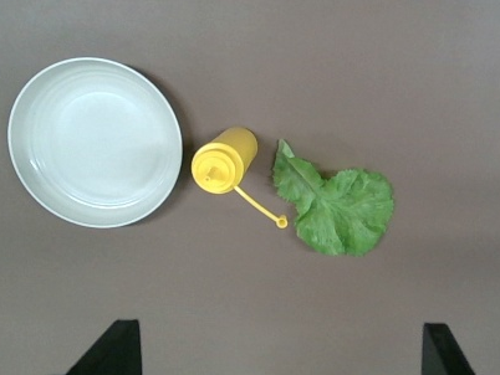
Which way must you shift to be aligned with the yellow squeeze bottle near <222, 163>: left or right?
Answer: To line up with the yellow squeeze bottle near <222, 163>, the gripper must shift left.
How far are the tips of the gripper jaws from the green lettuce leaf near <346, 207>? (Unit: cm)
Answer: Measured from the fingertips, the green lettuce leaf near <346, 207> is 41.2 cm away.
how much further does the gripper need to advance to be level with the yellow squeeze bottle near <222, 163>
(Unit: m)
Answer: Along the tool axis, the yellow squeeze bottle near <222, 163> sits beyond the tool tip by 0.265 m.
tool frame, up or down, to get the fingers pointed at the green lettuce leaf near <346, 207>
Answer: In the tool frame, pointing straight at the green lettuce leaf near <346, 207> requires the gripper to move down.
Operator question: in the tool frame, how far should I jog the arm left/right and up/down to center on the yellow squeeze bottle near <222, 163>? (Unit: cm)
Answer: The in-plane displacement from the gripper axis to the yellow squeeze bottle near <222, 163> amounts to 7.1 cm to the left and 2.6 cm up.
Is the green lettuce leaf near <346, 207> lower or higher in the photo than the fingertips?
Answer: The green lettuce leaf near <346, 207> is higher in the photo.
